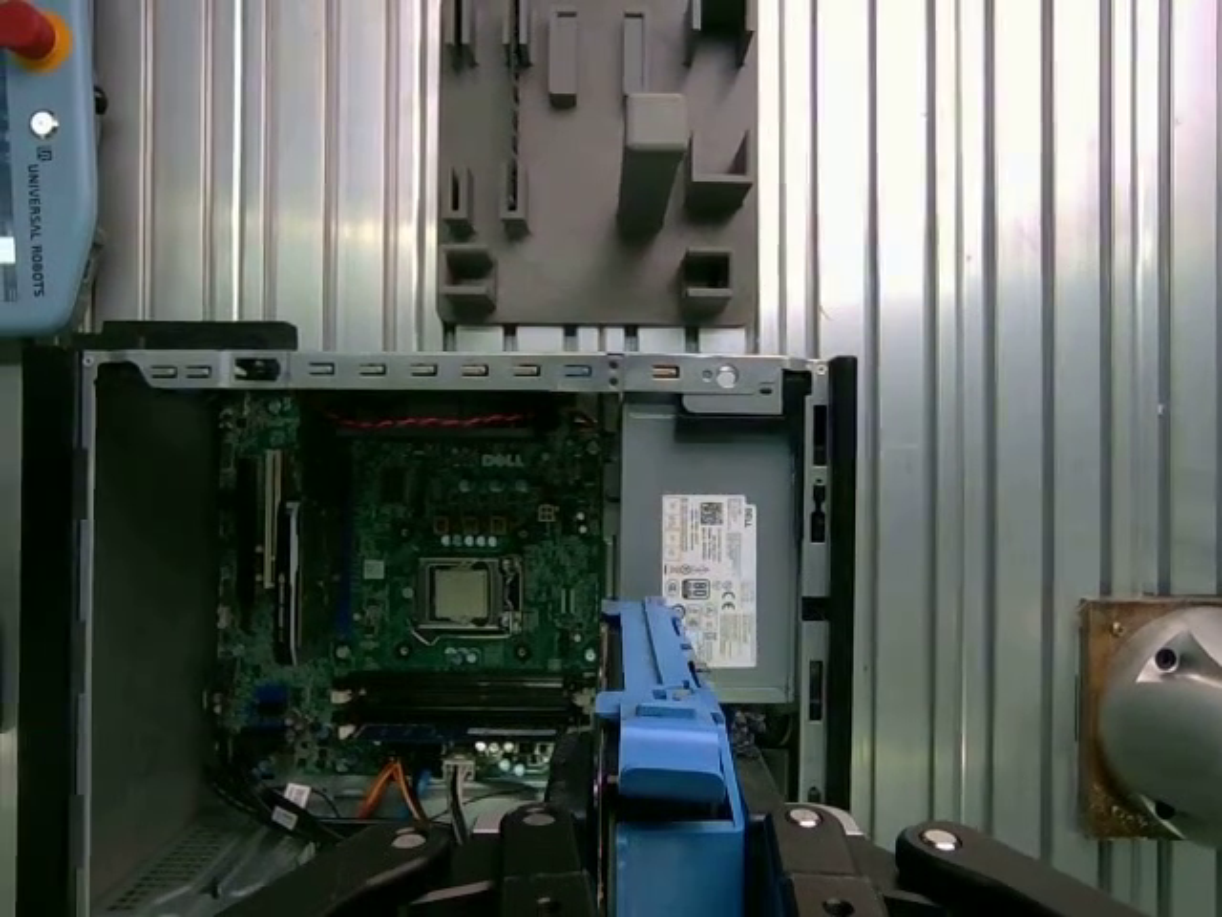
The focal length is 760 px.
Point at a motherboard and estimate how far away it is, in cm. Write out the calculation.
Location: (413, 558)
Edges: (219, 581), (601, 591)
Size in the image = √((601 − 219)² + (591 − 581)²) = 382 px
Physical size ≈ 24.2 cm
Distance from the camera = focal length × physical size / size in the image = 760 × 24.2 / 382 = 48.1 cm
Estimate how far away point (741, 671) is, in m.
0.338
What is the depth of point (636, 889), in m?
0.121
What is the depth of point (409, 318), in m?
0.492
